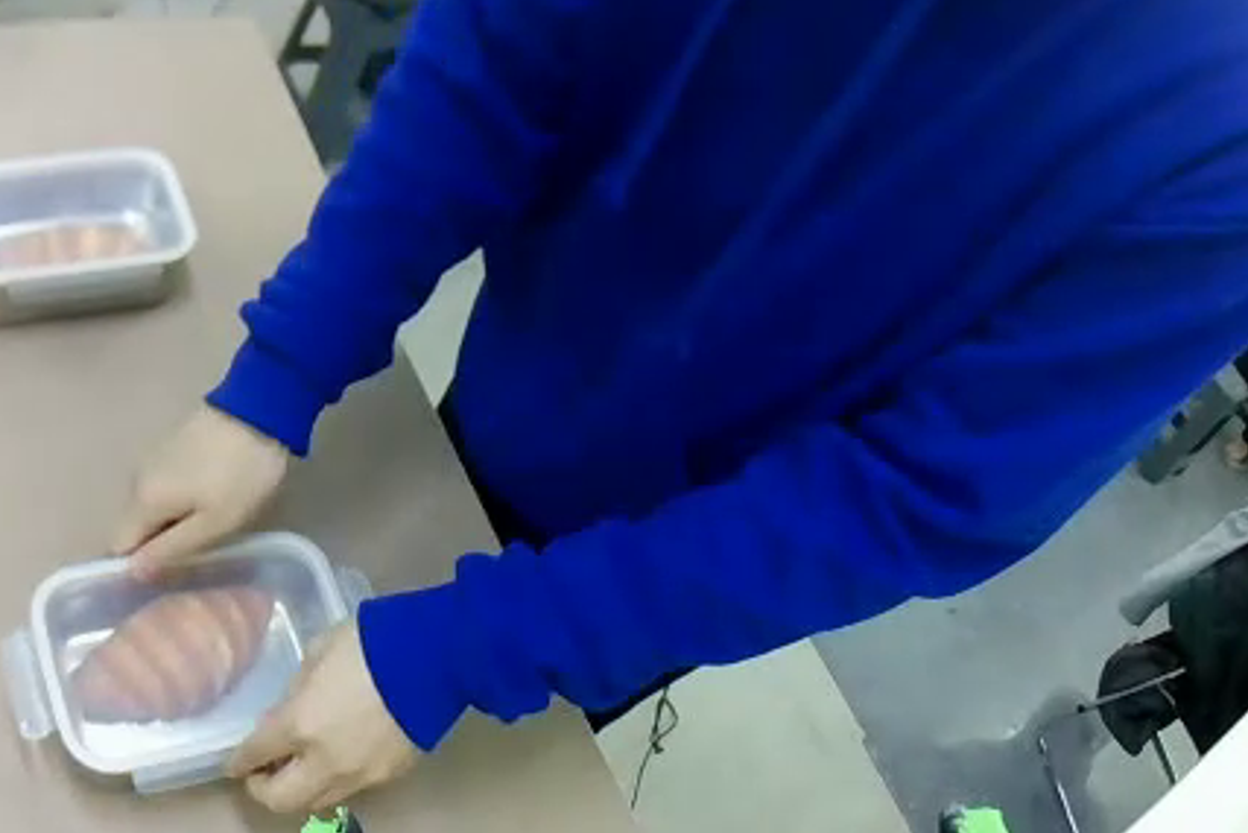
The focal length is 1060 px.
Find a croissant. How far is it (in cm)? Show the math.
Position in the image: (176, 659)
Edges: (168, 594), (178, 717)
Size in pixels = √((178 − 168)² + (717 − 594)²) = 123 px
Actual size ≈ 7.7 cm
Distance = focal length × actual size / size in pixels = 1060 × 7.7 / 123 = 66.4 cm
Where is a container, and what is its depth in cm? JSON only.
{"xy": [65, 235], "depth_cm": 73.9}
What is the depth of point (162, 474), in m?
0.60
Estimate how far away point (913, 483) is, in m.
0.51
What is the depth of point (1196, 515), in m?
3.15
